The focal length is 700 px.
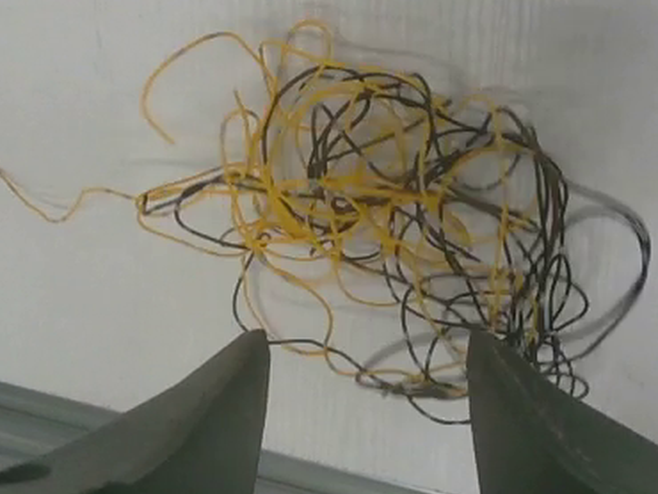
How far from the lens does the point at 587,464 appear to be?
0.241ft

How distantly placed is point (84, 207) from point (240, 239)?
8.6cm

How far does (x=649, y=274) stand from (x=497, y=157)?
0.07m

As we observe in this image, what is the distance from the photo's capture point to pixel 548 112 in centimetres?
24.4

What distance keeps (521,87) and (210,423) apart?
19.2 cm

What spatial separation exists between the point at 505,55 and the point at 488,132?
28 mm

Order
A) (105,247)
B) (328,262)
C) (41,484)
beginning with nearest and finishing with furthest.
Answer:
(41,484) → (328,262) → (105,247)

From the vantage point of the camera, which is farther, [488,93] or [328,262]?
[328,262]

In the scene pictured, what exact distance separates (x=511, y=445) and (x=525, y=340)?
0.19m

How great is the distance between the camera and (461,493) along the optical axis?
1.052 feet

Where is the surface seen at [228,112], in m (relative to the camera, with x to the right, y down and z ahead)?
(-0.041, -0.057, 0.294)

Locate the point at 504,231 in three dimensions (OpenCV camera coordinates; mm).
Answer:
(68, -7, 263)

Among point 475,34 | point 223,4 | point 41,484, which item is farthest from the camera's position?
point 223,4

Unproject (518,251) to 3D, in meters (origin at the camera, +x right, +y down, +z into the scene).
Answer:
(0.075, 0.001, 0.267)

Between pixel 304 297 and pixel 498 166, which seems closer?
pixel 498 166

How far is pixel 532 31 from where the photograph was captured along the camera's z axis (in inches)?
9.32

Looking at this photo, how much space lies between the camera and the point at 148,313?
352 mm

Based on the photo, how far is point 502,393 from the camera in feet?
0.34

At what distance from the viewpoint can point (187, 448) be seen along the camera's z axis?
8.4 centimetres

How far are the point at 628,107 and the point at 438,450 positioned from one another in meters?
0.17

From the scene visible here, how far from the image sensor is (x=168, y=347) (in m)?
0.36

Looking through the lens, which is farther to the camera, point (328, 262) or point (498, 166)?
point (328, 262)

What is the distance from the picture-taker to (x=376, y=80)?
264 mm
